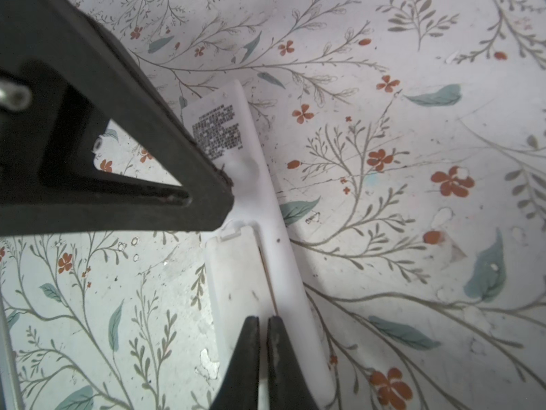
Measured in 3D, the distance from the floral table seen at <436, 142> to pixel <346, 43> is 0.092 m.
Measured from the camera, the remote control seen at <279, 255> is 0.114 m away.
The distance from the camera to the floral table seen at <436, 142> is 0.129 m.
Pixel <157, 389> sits 0.131 m from the camera.
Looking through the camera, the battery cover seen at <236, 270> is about 0.109 m away.
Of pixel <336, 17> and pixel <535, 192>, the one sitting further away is pixel <336, 17>.
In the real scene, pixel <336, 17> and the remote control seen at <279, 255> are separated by 0.175 m, point to point.
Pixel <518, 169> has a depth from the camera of 0.115 m.
